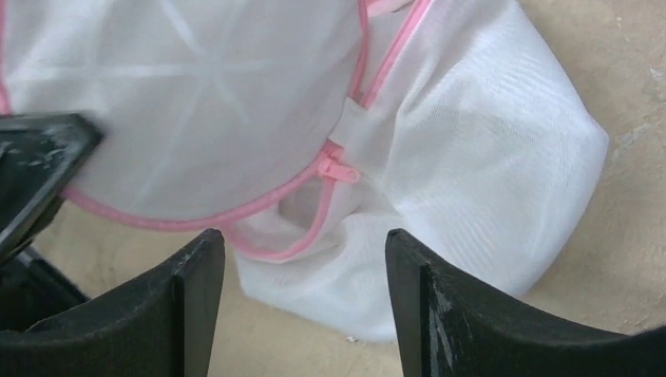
| which farther point (x=492, y=293) or point (x=169, y=69) | point (x=169, y=69) |
| depth at point (x=285, y=24) (mm) | 188 |
| direct distance point (x=244, y=126)–point (x=374, y=355) (mm) | 142 |
| point (x=492, y=293) distance from point (x=343, y=101) (mm) | 147 |
| line length point (x=285, y=24) to point (x=122, y=31) (mm) | 63 |
| point (x=343, y=101) depth (mm) | 224 |
